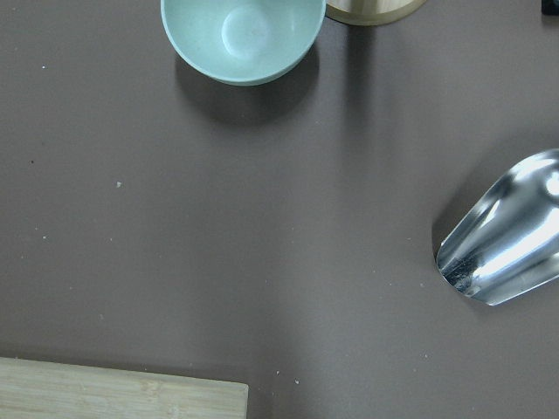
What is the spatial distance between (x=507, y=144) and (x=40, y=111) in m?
0.44

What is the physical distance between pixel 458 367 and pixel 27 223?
425 mm

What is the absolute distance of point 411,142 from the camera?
37.0cm

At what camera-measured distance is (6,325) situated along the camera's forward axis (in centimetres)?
38.8

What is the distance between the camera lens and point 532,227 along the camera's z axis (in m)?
0.34

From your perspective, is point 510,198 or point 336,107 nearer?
point 510,198

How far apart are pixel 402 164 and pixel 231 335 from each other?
0.732ft

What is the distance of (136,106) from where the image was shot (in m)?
0.39

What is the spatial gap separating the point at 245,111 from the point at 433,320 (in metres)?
0.26

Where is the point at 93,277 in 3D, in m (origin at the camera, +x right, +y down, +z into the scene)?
(-0.178, 0.066, 0.384)

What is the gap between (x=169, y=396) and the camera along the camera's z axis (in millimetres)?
360

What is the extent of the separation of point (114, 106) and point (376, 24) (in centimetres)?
25.9

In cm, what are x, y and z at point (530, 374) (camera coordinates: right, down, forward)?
(22.2, 14.8, 35.7)

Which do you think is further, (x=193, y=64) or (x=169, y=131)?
(x=169, y=131)

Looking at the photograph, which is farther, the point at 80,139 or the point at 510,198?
the point at 80,139

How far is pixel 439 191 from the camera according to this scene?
36.7 cm

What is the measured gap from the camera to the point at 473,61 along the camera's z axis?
370 mm

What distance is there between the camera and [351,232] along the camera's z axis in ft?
1.22

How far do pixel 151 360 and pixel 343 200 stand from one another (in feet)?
0.77

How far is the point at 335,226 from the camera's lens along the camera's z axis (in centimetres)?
37.2

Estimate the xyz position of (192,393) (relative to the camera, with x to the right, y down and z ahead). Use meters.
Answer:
(-0.078, 0.165, 0.359)
